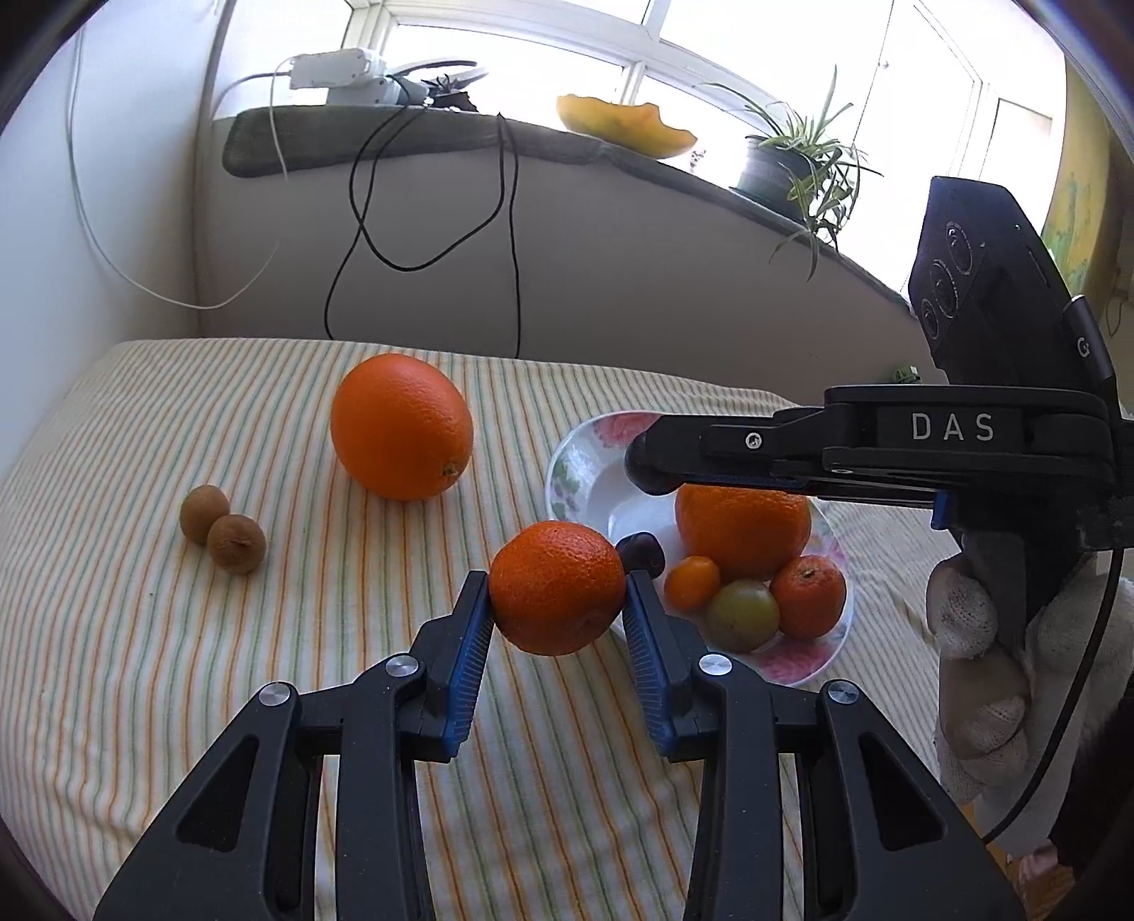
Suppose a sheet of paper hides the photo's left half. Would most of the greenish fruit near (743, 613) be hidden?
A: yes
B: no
B
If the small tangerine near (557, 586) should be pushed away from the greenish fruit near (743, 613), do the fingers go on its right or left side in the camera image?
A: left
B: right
B
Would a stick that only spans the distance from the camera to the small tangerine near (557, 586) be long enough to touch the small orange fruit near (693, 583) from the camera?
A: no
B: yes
A
